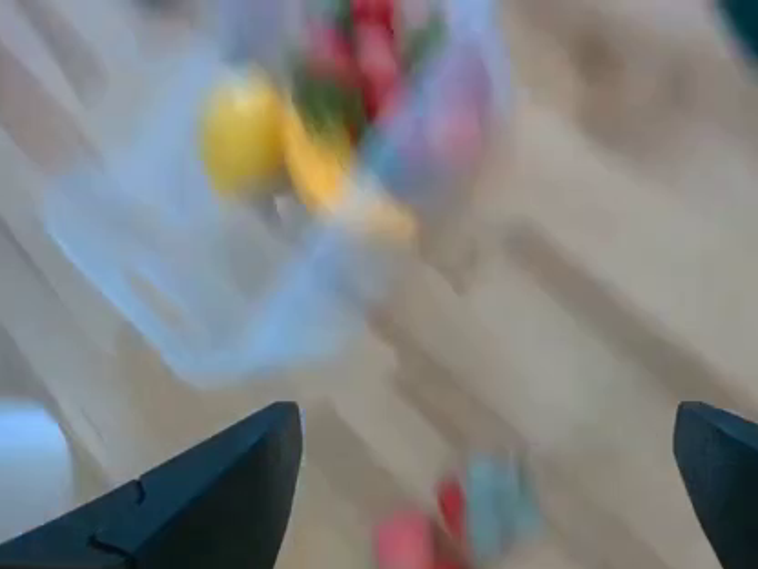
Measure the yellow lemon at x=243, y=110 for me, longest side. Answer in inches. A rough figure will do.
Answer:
about 2 inches
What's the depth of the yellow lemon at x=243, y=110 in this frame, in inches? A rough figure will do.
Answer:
about 11 inches
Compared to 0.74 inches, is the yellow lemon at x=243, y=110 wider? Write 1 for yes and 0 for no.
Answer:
1
